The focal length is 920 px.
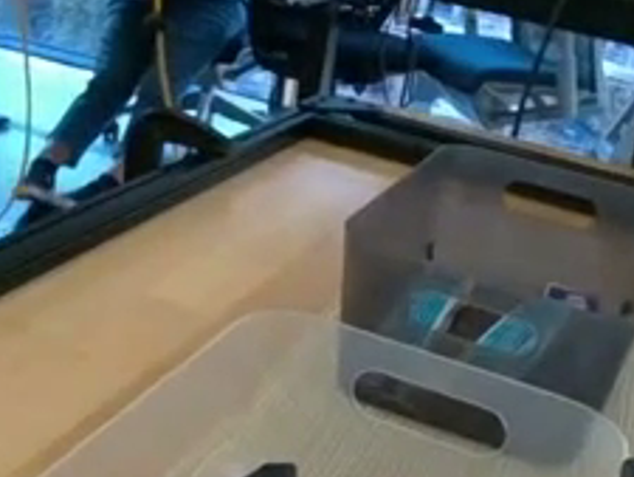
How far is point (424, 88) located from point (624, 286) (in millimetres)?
2373

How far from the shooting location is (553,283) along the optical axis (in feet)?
1.835

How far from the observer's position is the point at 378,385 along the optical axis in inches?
16.56

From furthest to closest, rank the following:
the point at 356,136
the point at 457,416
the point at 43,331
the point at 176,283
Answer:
the point at 356,136, the point at 176,283, the point at 43,331, the point at 457,416

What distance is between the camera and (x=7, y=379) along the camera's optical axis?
1.336ft

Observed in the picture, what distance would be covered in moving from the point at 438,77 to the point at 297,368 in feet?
8.077

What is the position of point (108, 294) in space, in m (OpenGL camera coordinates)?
(-0.112, -0.031, -0.498)

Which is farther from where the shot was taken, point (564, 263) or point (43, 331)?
point (564, 263)

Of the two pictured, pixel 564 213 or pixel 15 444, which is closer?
pixel 15 444

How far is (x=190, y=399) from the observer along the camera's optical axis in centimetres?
41.5

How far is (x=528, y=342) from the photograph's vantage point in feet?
1.240

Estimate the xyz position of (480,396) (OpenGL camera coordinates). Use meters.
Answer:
(0.071, -0.069, -0.391)

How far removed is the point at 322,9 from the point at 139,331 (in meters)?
1.966

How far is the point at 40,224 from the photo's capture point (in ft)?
1.697

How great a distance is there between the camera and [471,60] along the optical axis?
9.095 ft

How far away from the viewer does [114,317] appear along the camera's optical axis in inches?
18.70

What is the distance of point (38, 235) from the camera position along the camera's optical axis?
1.665 feet

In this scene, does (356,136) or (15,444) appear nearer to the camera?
(15,444)

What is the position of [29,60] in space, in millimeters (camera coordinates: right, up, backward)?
(-1134, 692, -3752)

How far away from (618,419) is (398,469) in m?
0.137

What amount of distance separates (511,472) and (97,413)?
0.604ft

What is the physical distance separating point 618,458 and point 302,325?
17.9 cm

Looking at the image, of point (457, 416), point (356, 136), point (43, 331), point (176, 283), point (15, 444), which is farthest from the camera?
point (356, 136)
